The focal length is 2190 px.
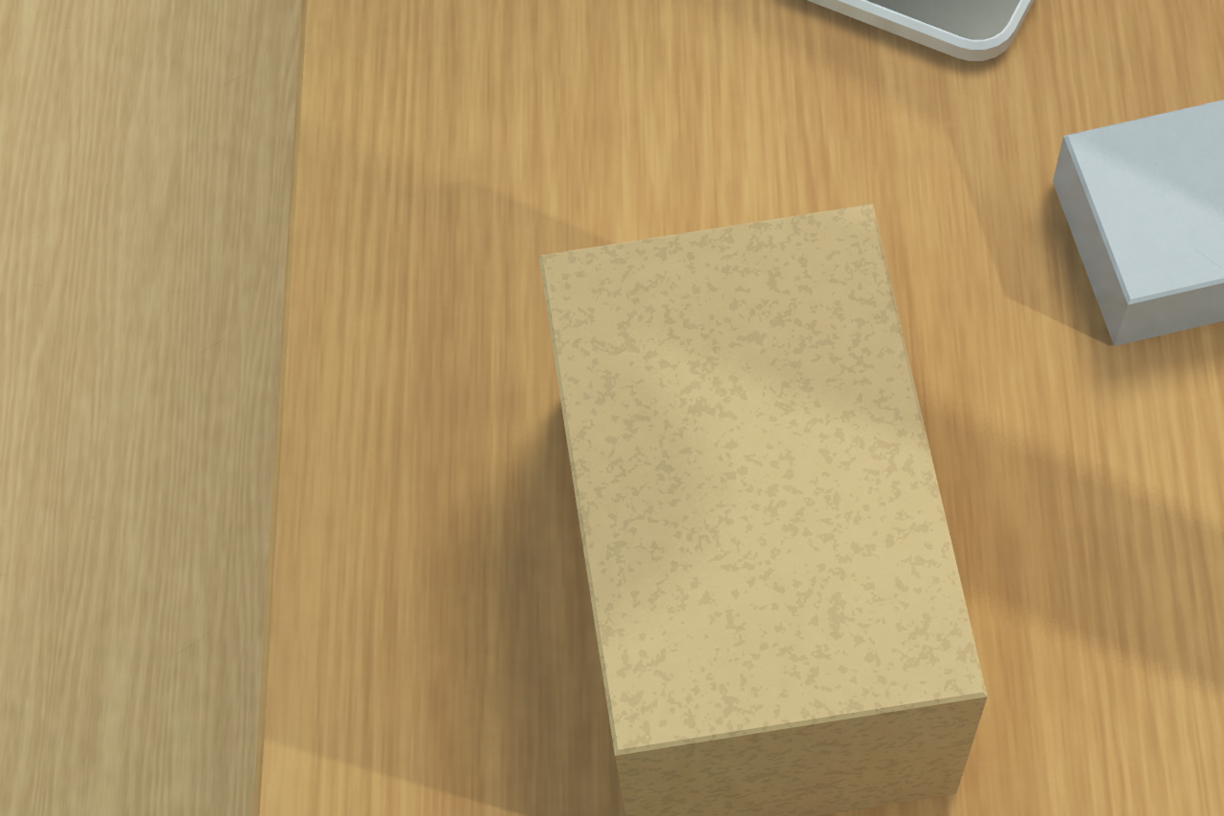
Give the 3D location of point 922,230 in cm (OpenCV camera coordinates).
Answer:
(7.6, -4.4, 53.9)

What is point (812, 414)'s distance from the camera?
0.443 meters

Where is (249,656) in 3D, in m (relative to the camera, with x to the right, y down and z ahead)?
(-0.193, 0.133, 1.167)

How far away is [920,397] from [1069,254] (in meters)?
0.054

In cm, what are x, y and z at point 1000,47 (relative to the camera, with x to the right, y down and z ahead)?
(9.9, -9.2, 55.6)

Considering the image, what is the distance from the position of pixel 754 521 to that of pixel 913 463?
34 millimetres

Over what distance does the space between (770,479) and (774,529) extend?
0.011m

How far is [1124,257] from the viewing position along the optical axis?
19.99 inches

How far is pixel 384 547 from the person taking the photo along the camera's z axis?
0.510 metres

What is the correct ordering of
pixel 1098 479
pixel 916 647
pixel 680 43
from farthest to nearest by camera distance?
pixel 680 43 → pixel 1098 479 → pixel 916 647

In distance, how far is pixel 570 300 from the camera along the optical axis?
458 millimetres

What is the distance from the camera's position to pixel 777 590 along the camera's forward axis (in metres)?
0.427

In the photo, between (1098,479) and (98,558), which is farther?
(98,558)

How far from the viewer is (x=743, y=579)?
429mm

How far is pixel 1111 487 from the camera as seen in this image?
19.96 inches

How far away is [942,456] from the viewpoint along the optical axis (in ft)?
1.682

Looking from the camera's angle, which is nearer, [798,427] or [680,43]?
[798,427]

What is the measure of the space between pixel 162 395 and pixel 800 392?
2.773ft

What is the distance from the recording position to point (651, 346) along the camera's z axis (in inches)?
17.79

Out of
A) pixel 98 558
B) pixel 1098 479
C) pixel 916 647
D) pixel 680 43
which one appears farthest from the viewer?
pixel 98 558

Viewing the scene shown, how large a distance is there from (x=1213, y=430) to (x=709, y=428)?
0.139 meters

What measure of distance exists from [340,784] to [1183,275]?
0.224 meters

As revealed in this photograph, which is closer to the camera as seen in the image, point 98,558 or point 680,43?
point 680,43
